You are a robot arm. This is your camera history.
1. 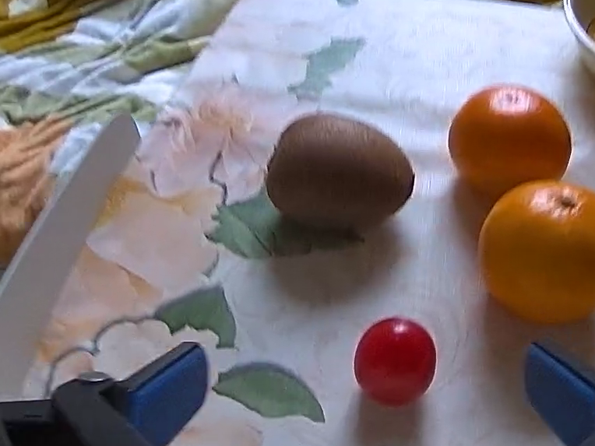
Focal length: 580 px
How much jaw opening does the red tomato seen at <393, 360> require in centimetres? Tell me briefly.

The span of the red tomato seen at <393, 360> from edge to edge is 2.8cm.

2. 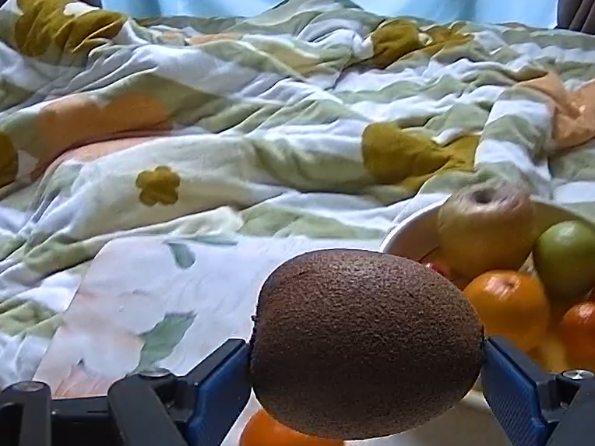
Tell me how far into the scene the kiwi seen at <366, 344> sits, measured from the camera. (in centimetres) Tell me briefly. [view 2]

In camera coordinates, the kiwi seen at <366, 344> has a depth of 12.5cm.

